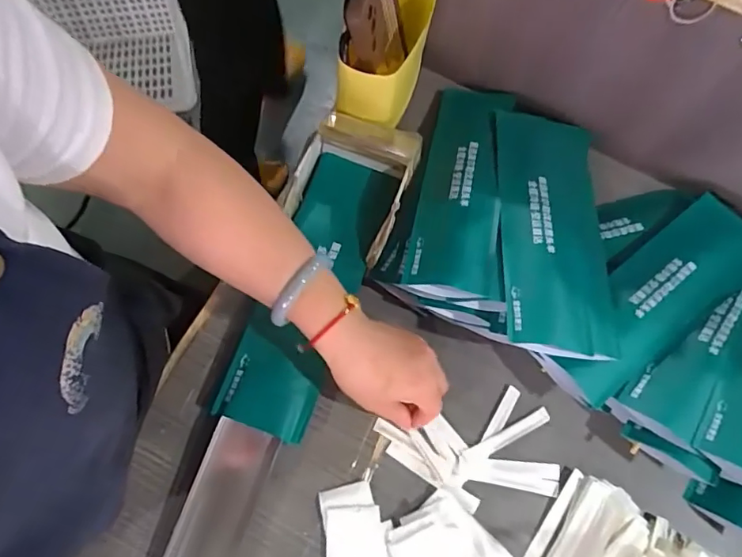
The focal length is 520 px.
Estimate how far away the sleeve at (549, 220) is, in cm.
51.2
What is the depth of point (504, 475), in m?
0.46
